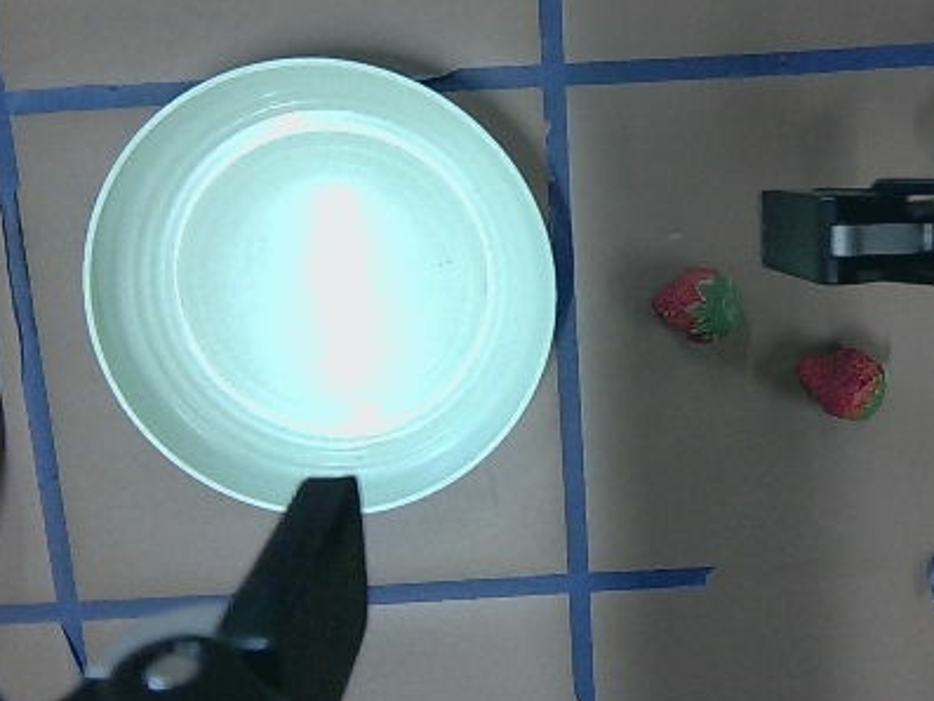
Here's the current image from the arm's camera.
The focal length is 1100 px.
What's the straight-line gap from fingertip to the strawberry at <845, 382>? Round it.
About 13 inches.
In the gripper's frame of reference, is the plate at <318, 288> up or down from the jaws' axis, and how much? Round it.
Down 2 inches.
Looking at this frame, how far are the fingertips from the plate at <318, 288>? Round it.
About 14 inches.
